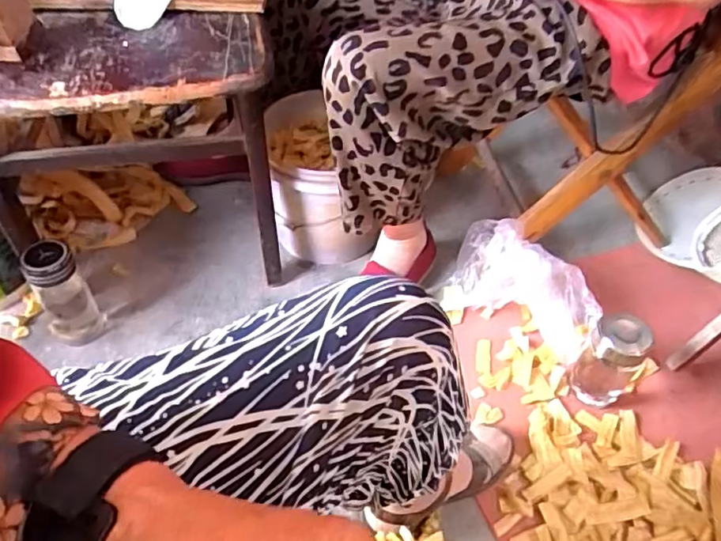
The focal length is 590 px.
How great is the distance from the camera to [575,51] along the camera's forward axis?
2.271ft

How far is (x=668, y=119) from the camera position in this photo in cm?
86.0

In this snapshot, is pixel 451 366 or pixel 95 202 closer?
pixel 451 366

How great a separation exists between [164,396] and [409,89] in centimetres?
43.9

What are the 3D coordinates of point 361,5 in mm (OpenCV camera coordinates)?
(2, -403, 895)

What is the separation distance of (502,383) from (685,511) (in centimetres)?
28.4

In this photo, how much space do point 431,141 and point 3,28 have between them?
0.505 m

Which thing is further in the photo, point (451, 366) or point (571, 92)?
point (571, 92)

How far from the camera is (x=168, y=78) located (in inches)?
26.99

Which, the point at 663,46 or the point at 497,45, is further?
the point at 663,46

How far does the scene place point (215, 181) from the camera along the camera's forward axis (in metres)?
1.155

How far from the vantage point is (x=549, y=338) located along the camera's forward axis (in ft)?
3.177

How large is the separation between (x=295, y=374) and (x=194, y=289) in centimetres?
68.3

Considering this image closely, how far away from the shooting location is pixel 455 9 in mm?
800

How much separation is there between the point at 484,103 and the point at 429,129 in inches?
2.90

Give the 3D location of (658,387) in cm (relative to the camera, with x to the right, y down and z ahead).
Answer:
(46.5, 18.3, 91.4)

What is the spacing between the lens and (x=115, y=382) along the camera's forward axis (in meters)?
0.383

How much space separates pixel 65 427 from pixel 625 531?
0.742 m

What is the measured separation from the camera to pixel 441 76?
659mm

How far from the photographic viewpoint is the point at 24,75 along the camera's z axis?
0.670 meters

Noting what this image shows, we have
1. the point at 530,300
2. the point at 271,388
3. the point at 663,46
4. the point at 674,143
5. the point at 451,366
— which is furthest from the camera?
the point at 674,143

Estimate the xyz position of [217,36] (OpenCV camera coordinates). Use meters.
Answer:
(-0.183, -0.298, 0.748)

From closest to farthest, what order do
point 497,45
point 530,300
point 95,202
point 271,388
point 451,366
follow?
point 271,388 < point 451,366 < point 497,45 < point 530,300 < point 95,202
